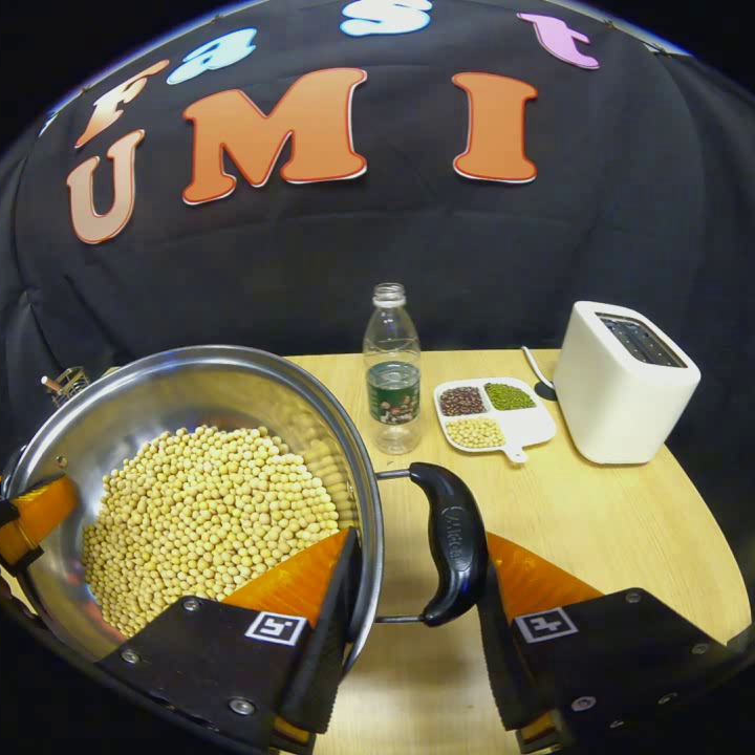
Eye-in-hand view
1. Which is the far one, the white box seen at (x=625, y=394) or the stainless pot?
white box
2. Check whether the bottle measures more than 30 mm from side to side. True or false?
True
